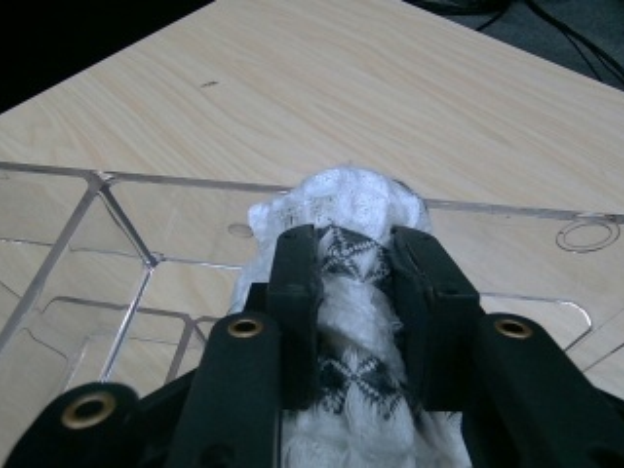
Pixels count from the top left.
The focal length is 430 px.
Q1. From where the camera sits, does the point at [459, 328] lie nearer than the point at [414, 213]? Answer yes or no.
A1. yes

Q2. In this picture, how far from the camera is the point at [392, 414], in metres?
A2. 0.080

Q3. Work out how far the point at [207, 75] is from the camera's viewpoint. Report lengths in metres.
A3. 0.384

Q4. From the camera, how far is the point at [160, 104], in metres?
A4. 0.365

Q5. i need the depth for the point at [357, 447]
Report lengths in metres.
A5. 0.078

